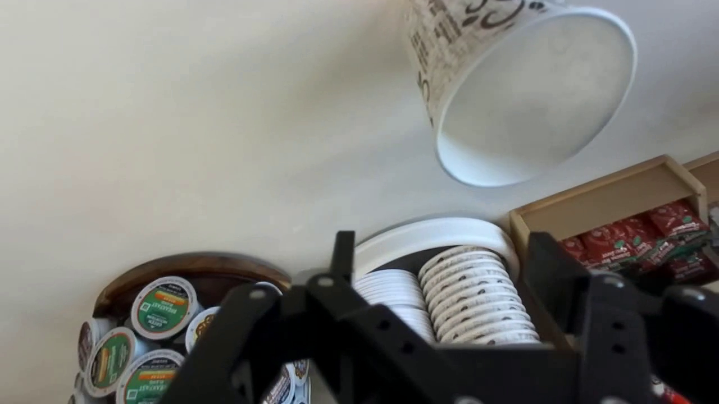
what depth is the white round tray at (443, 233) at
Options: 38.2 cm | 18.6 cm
38.2 cm

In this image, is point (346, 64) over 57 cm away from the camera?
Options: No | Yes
No

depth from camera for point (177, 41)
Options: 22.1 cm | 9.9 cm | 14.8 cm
22.1 cm

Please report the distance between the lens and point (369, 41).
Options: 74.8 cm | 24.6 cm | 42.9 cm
24.6 cm

